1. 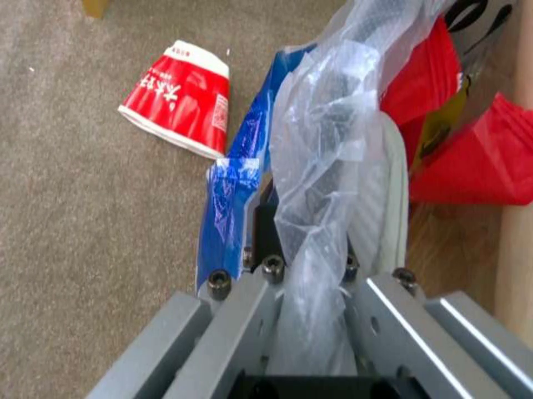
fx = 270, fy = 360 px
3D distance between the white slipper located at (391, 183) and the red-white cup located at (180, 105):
13.2 inches.
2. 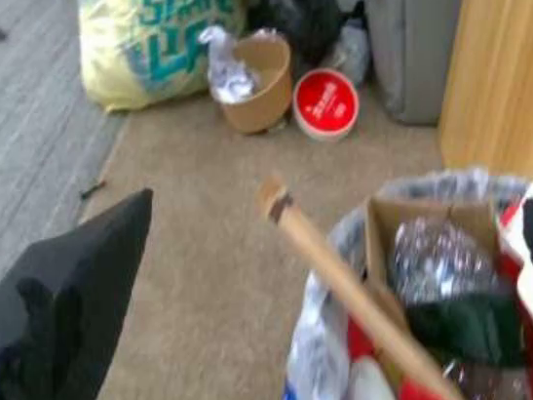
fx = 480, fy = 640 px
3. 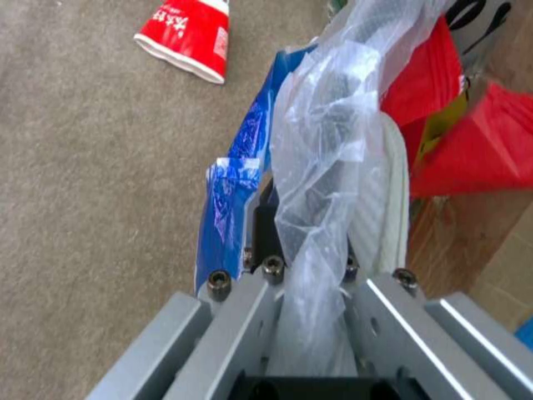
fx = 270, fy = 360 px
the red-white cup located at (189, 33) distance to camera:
17.7 inches.
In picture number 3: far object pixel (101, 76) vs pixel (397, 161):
Pixel (101, 76).
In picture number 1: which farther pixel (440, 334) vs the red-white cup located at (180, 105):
The red-white cup located at (180, 105).
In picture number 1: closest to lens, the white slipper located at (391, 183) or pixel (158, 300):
The white slipper located at (391, 183).
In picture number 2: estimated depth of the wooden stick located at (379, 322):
9.9 inches.
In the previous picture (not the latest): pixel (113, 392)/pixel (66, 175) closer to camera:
Pixel (113, 392).
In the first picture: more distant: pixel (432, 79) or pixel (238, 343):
Pixel (432, 79).
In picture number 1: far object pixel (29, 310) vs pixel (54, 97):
Pixel (54, 97).
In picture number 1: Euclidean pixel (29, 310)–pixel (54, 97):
9.0 inches.
